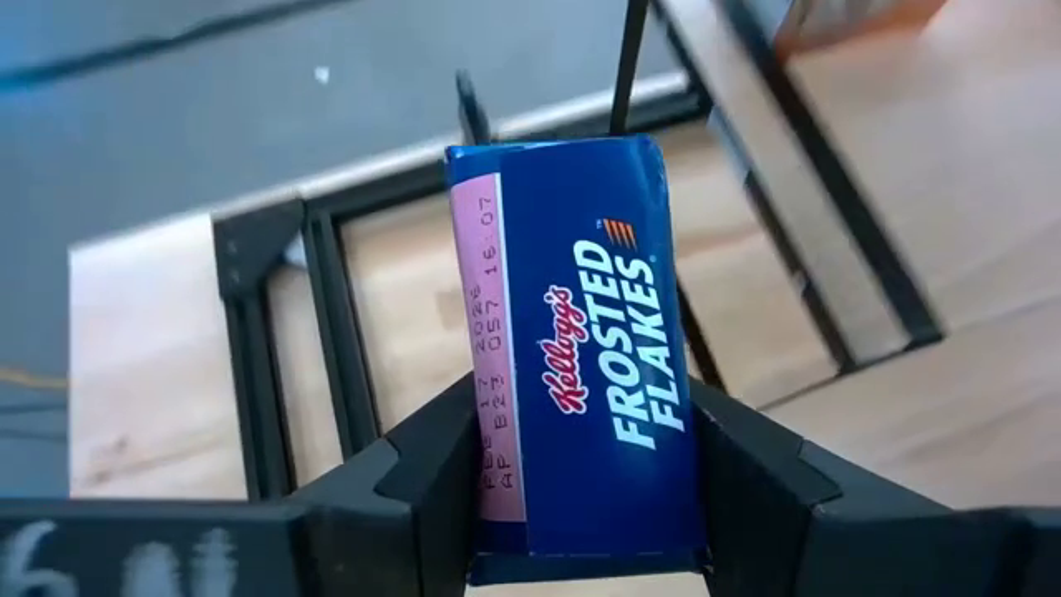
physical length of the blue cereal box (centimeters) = 6.3
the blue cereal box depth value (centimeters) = 8.5
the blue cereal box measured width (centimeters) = 3.2
